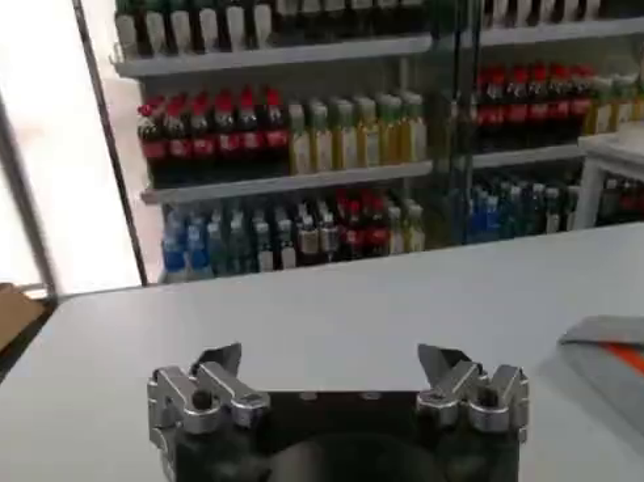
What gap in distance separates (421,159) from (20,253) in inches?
71.06

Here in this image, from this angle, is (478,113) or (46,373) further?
(478,113)

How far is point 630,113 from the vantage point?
4.717 ft

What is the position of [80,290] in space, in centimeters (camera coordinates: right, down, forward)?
(-114.9, 23.4, 200.5)

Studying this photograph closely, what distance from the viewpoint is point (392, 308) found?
49.2 centimetres

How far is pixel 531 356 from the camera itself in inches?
15.99

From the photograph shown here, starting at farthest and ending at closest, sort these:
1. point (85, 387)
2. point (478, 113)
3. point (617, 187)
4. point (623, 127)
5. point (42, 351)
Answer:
1. point (617, 187)
2. point (478, 113)
3. point (623, 127)
4. point (42, 351)
5. point (85, 387)

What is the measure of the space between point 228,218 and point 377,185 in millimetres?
544

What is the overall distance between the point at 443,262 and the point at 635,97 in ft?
4.23

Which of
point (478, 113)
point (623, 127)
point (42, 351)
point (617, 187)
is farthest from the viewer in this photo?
point (617, 187)

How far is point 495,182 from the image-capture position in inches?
61.34

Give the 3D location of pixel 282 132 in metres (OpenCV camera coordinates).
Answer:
(-0.117, -0.319, 1.279)

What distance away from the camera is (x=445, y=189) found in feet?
4.40

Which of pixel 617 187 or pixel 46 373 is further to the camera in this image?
pixel 617 187

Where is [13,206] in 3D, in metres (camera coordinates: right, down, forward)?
(-1.351, -0.152, 1.833)

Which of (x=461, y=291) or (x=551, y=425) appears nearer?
(x=551, y=425)

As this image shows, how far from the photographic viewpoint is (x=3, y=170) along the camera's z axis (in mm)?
1741

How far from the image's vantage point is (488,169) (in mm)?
1635

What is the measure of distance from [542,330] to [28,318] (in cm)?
204.8

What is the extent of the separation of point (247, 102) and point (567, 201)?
43.70 inches

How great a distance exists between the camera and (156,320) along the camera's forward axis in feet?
1.63

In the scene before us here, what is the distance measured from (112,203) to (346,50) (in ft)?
4.10

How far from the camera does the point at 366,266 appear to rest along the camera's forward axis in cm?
59.0
